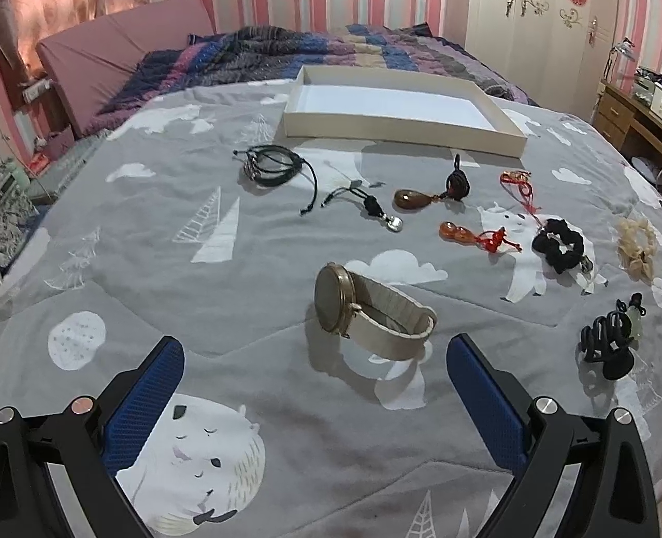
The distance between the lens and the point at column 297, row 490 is 142 millimeters.
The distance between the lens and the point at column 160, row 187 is 306 millimeters.
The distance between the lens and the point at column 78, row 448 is 46 millimeters.
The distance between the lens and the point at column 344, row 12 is 2194 millimeters.
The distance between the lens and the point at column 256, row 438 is 161 millimeters.
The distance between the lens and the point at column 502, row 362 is 193 millimeters.
